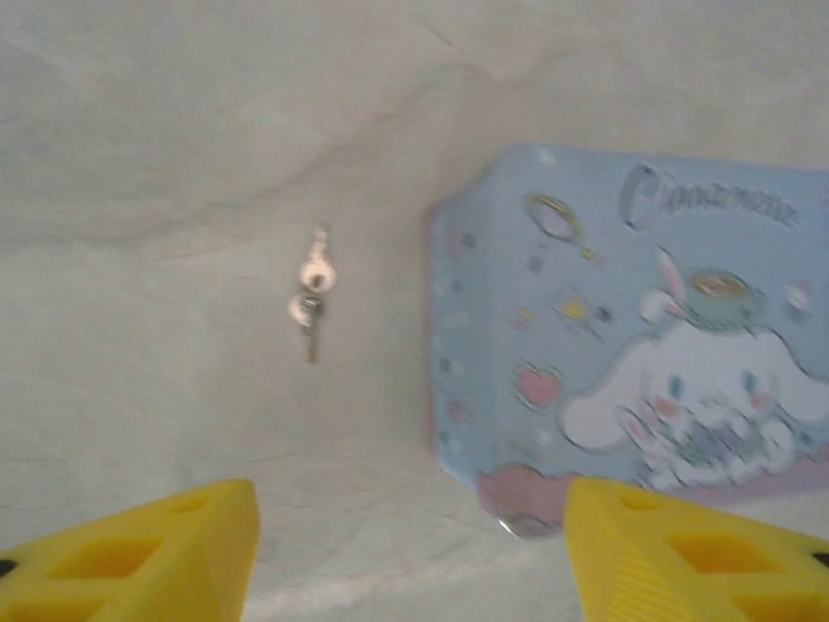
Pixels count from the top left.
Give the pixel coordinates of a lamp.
not visible

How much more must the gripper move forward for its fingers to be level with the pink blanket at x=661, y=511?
pink blanket not found

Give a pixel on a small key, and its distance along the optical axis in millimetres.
x=312, y=305, 219 millimetres

